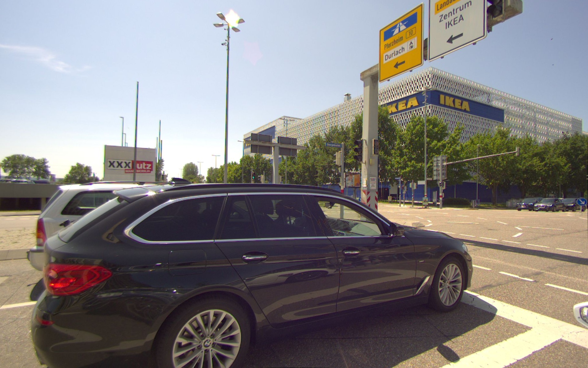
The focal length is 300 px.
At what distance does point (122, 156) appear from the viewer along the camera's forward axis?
32853 millimetres

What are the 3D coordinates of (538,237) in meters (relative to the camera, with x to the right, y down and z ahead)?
(7.55, 1.53, 9.39)

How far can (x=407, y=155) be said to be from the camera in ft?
173

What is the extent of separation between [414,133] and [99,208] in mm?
55350

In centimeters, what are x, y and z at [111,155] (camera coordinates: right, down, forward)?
(-1985, -322, 3245)

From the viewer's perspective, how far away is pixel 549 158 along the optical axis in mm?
55490

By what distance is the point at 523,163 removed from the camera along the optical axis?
55.3m

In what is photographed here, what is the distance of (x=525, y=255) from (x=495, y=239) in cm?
218

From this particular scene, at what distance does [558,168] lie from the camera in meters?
56.0

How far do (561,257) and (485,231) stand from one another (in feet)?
13.5

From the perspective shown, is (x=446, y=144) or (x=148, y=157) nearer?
(x=148, y=157)

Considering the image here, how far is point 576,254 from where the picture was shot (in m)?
6.89

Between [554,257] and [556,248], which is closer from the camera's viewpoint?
[554,257]

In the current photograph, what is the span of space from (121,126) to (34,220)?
198 ft

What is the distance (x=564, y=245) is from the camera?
8.06 m

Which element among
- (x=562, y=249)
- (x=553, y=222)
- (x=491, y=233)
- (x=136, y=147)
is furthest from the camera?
(x=136, y=147)

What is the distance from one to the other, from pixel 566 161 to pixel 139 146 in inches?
3039

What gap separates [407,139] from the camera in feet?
171

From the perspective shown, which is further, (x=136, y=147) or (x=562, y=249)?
(x=136, y=147)

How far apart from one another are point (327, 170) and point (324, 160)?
263 centimetres

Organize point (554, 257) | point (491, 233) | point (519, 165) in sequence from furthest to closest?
point (519, 165), point (491, 233), point (554, 257)

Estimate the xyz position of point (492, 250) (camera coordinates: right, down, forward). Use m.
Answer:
(4.71, 1.48, 7.23)

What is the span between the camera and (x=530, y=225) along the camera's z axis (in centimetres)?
1275
